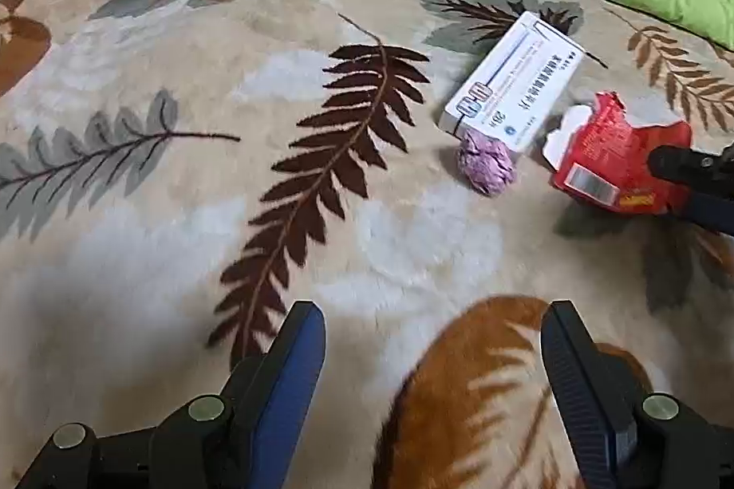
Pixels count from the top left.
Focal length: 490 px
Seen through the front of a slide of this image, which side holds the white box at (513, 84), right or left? Right.
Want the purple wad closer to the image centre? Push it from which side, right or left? Right.
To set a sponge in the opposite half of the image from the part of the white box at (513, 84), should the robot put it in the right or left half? Left.
